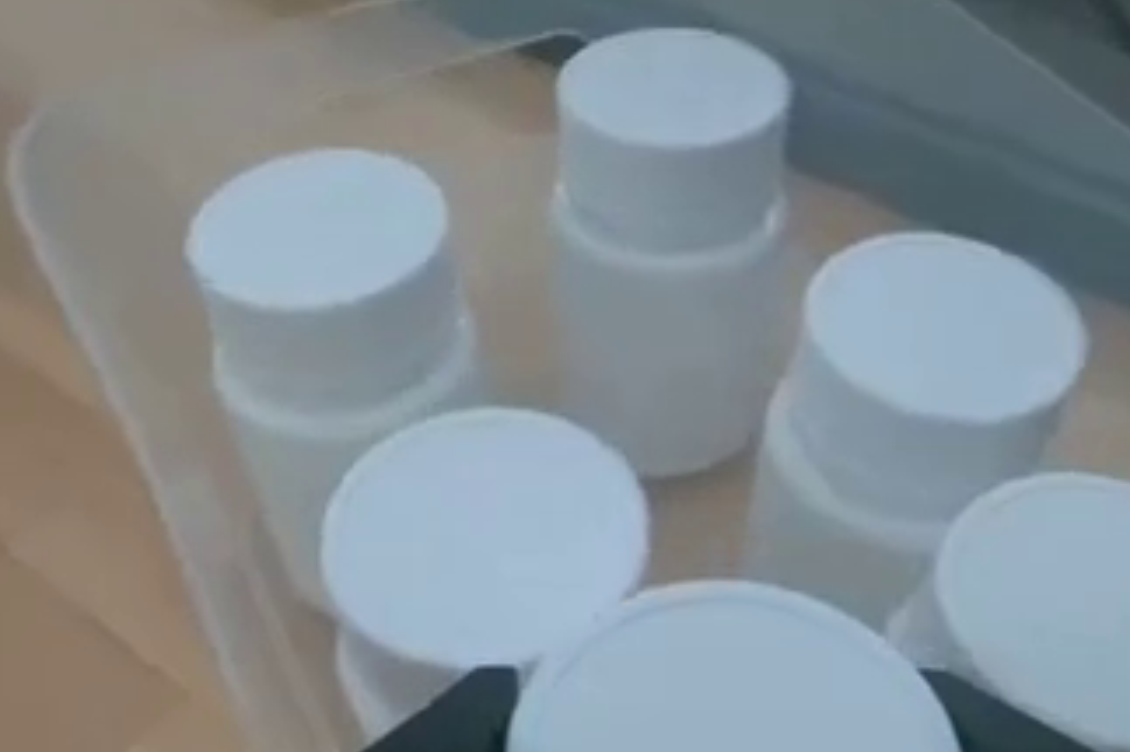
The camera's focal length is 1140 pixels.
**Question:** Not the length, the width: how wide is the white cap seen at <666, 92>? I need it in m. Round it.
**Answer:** Edge to edge, the white cap seen at <666, 92> spans 0.03 metres.

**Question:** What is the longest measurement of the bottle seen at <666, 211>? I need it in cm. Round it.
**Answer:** Judging from the image, the bottle seen at <666, 211> is about 8 centimetres long.

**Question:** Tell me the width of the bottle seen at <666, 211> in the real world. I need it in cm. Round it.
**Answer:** The width of the bottle seen at <666, 211> is 4 centimetres.

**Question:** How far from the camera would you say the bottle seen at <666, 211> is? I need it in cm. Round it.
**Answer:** The camera sees the bottle seen at <666, 211> at a depth of 17 centimetres.

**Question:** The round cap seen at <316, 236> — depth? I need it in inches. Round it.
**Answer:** Seen from the camera, the round cap seen at <316, 236> lies at a depth of 6 inches.

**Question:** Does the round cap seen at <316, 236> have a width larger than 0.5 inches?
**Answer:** yes

